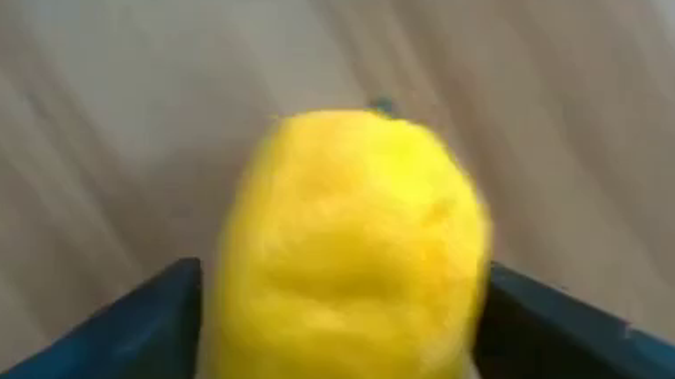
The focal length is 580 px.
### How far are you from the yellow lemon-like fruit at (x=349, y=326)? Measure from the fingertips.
roughly 2.7 cm

